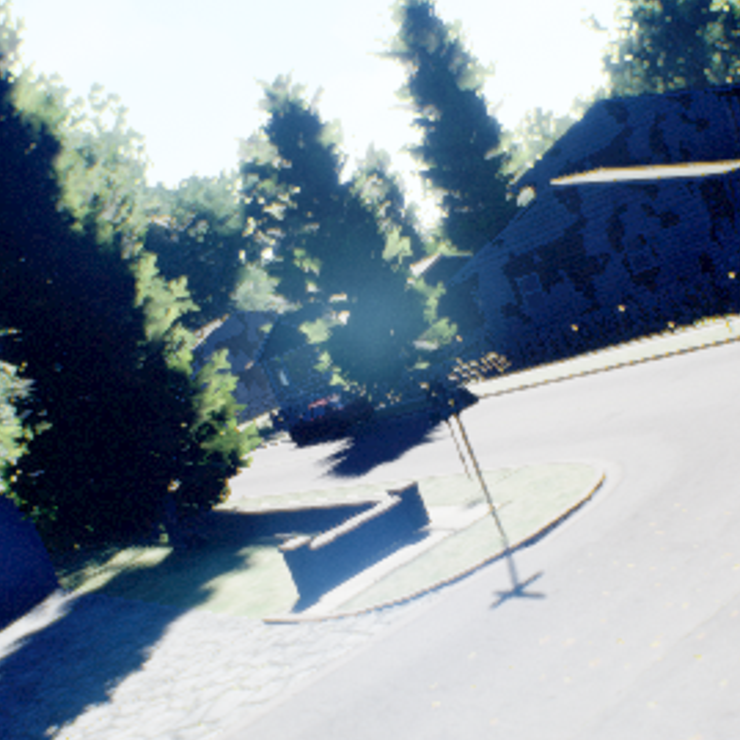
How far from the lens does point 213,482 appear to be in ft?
79.6

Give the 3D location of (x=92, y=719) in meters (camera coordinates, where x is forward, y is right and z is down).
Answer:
(13.06, -4.23, 5.36)

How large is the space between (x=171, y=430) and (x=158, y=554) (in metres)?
6.06

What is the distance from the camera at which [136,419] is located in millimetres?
22928

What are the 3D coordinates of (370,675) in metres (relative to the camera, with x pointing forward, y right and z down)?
(10.49, 0.00, 3.77)

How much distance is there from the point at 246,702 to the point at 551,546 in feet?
16.1

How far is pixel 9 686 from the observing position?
1710 cm

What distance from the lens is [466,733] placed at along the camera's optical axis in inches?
322

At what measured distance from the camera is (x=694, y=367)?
873 inches

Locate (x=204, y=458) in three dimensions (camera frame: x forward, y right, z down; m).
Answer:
(23.54, -4.42, 2.45)

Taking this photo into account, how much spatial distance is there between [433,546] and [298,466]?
63.2ft

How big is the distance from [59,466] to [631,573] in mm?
16982

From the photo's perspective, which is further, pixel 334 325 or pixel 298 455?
pixel 334 325

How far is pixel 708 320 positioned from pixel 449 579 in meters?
18.7

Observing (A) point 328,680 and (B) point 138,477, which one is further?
(B) point 138,477

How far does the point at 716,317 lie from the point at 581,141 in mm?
21236

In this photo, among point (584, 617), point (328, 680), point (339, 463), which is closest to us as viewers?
point (584, 617)

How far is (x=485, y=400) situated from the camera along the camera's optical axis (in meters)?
31.6

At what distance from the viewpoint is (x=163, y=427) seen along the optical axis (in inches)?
860

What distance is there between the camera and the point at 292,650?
40.8 ft

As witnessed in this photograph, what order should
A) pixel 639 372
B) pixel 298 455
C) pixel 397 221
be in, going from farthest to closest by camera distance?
pixel 397 221, pixel 298 455, pixel 639 372

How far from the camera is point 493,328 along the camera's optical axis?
134 feet
